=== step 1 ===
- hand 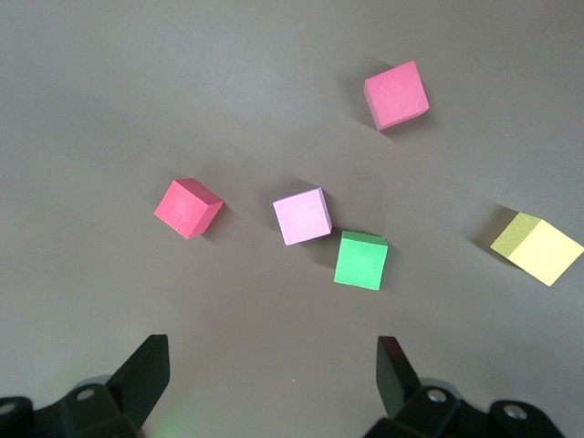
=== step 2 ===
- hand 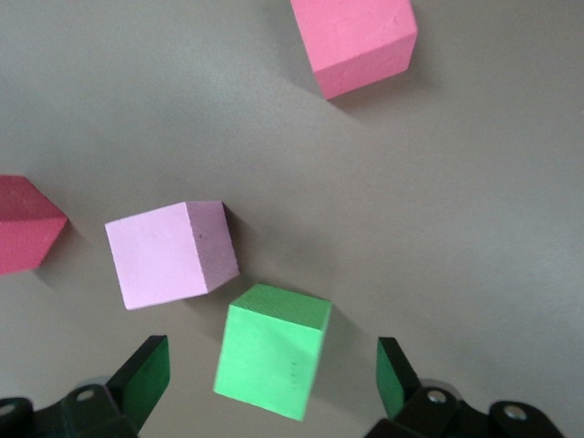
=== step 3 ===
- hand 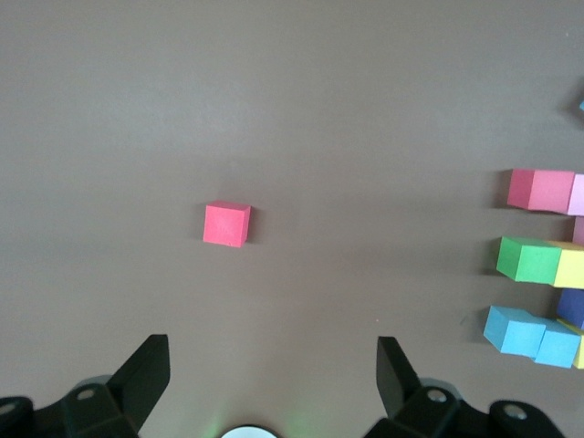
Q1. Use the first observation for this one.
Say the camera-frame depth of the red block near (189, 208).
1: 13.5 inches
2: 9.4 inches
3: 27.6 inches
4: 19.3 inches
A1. 4

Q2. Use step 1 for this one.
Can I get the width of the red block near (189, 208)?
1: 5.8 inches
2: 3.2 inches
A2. 2

